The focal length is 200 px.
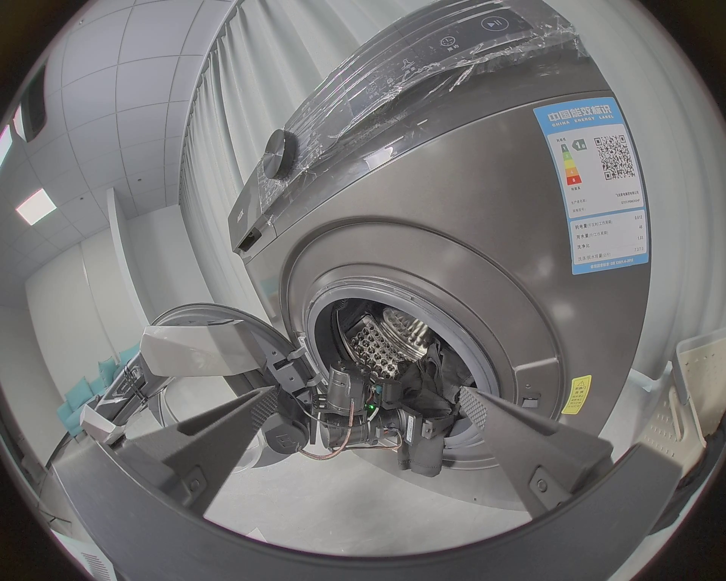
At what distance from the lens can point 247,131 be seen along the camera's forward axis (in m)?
0.814

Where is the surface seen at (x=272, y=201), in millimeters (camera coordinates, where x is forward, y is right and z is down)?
(229, -118, -116)

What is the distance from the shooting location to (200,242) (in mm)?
2339

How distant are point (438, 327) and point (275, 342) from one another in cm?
31.3

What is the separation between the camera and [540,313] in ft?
0.391

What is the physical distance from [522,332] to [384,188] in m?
0.168

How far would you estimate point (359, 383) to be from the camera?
242 mm

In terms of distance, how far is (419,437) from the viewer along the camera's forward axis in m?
0.251

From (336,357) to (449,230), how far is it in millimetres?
346

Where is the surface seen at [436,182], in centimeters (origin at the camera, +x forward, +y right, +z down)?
(12.6, 5.2, -7.8)

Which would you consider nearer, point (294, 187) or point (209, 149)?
point (294, 187)

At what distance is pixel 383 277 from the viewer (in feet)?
0.675

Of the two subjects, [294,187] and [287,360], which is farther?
[287,360]

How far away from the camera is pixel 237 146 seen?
89.7cm

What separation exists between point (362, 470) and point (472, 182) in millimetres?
789

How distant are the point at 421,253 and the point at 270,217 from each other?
21.6 cm

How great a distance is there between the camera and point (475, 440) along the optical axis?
21.5 cm

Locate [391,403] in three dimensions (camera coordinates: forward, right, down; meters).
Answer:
(0.264, 0.040, 0.167)

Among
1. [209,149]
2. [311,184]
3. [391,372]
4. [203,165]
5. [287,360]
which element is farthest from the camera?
[203,165]

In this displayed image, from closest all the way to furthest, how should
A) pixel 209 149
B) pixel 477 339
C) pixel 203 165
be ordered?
pixel 477 339, pixel 209 149, pixel 203 165

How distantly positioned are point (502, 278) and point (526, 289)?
20 mm

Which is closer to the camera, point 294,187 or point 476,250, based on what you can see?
point 476,250

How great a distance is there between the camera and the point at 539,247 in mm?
103
